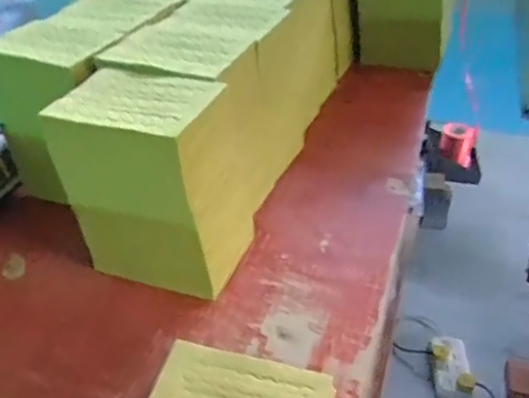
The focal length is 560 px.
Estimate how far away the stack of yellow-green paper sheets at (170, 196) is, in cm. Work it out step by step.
Edge pixels: (45, 141), (302, 141)
Physical size: about 29.2 cm
Apparent size = 302 - 45 = 257 px
Depth = focal length * physical size / apparent size = 560 * 29.2 / 257 = 63.6 cm
